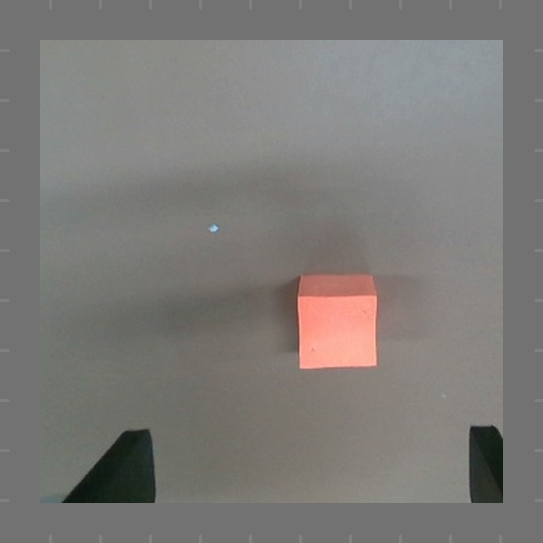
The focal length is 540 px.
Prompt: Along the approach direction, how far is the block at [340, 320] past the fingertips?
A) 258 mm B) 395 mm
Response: A

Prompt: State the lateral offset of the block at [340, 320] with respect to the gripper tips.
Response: Right 8 mm

